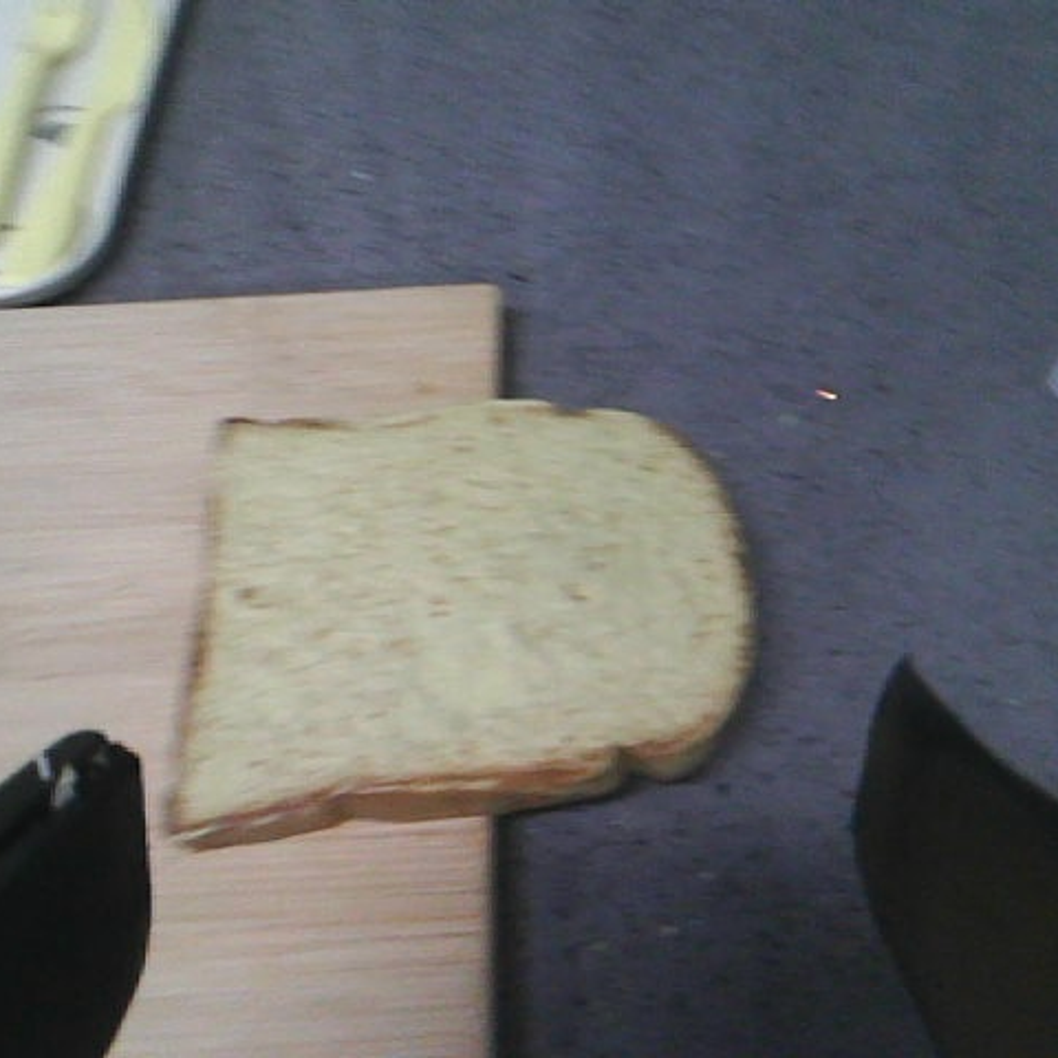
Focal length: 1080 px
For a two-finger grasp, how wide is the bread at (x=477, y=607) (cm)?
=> 14.2 cm.
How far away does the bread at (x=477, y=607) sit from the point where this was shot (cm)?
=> 28.0 cm.
